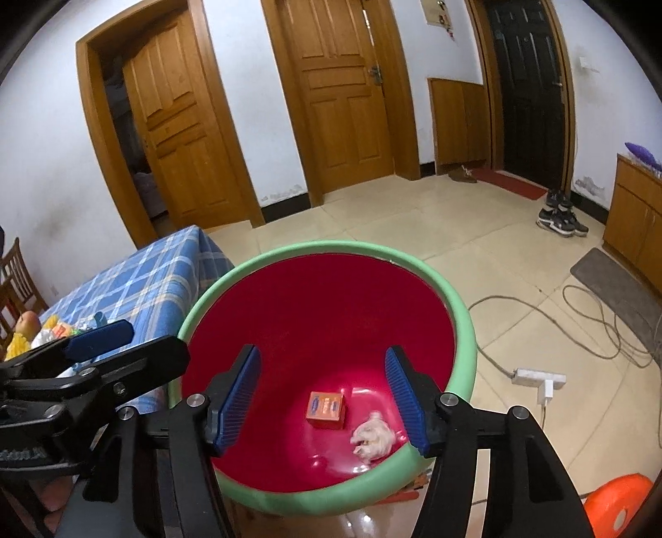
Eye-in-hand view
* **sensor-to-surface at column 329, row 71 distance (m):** 1.5
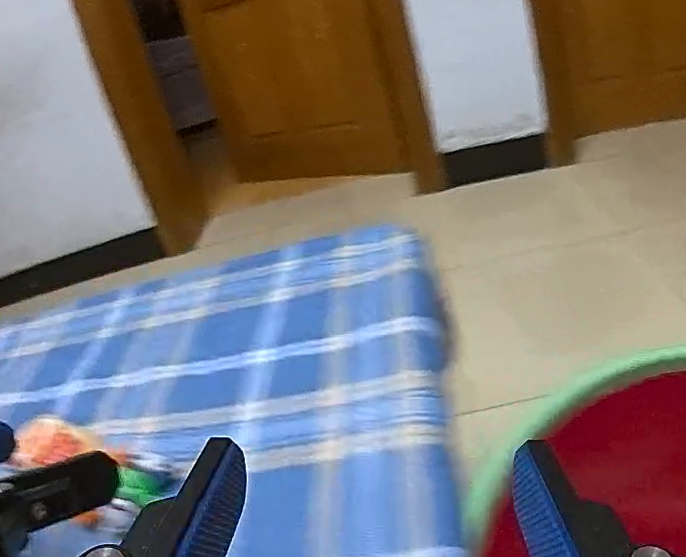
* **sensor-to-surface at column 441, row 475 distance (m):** 0.2
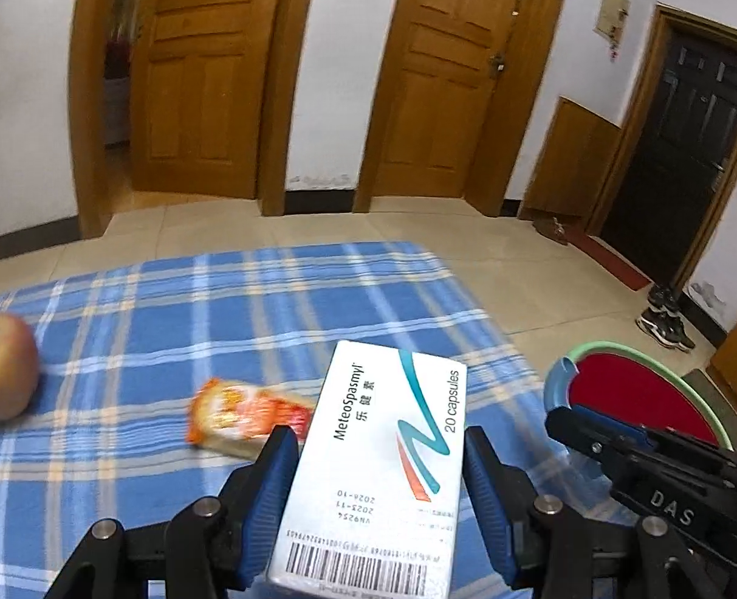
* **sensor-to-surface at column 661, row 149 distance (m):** 1.9
